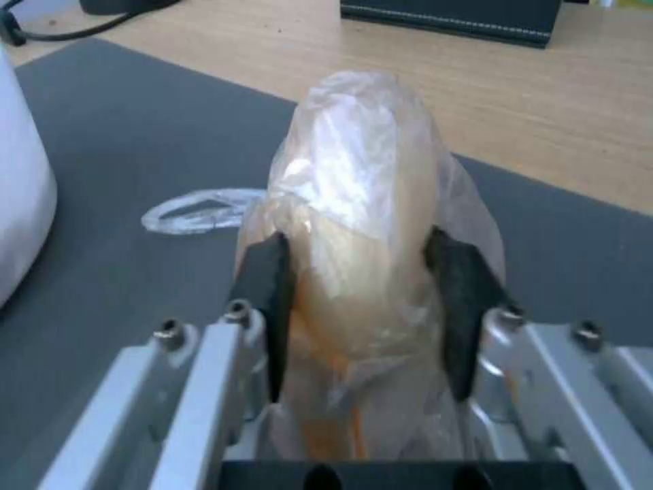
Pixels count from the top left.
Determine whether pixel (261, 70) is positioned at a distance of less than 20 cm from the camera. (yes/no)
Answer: no
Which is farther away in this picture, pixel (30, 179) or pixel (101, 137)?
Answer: pixel (101, 137)
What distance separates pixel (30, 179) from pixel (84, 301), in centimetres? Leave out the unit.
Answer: 6.3
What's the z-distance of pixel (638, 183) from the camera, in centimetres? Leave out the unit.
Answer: 16.0
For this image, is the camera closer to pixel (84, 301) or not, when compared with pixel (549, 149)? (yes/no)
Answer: yes
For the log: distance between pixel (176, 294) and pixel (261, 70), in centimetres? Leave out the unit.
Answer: 18.4
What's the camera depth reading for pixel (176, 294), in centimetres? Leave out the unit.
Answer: 14.5
